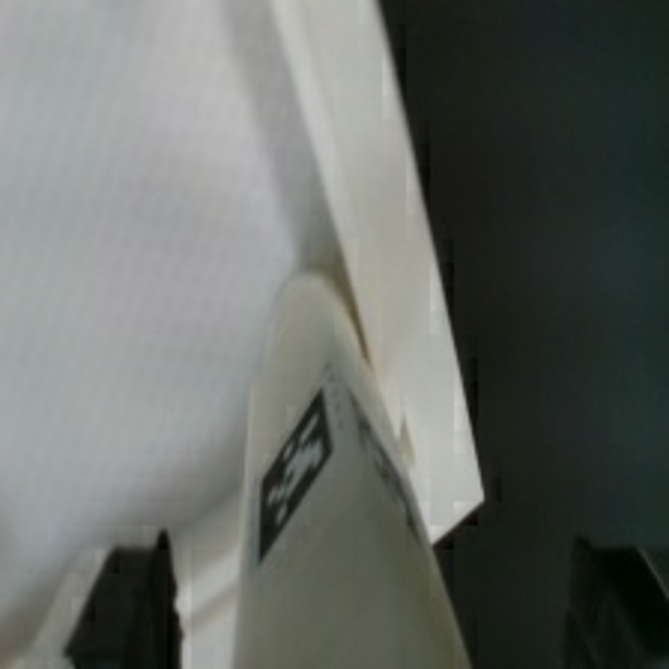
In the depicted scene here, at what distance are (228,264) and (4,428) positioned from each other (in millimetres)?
88

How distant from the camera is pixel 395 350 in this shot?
15.9 centimetres

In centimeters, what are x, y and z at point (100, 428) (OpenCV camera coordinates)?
(-8.9, 2.1, 17.6)

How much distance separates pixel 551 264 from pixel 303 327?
106 millimetres

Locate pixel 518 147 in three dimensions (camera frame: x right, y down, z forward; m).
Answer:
(0.068, -0.039, 0.180)

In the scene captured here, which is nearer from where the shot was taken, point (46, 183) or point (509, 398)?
point (46, 183)

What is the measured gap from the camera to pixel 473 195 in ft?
0.59

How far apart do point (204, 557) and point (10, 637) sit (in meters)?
0.09

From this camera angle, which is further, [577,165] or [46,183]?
[577,165]

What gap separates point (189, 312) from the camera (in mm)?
173

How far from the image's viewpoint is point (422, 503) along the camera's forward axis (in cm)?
16.9

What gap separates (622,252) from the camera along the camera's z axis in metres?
0.19

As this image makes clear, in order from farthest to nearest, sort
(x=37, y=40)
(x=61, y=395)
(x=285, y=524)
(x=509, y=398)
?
(x=509, y=398), (x=61, y=395), (x=37, y=40), (x=285, y=524)

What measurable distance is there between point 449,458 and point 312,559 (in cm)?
9.4

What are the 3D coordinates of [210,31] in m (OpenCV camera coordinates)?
(-0.043, -0.056, 0.158)

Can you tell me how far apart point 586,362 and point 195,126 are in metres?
0.17

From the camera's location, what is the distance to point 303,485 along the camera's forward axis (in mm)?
99

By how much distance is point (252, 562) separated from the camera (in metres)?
0.10

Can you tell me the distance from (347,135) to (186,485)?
100 millimetres

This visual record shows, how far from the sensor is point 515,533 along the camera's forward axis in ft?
0.69

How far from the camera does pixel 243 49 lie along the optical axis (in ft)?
0.53

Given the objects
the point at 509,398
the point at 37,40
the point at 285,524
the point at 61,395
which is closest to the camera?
the point at 285,524

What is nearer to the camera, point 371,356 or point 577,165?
point 371,356
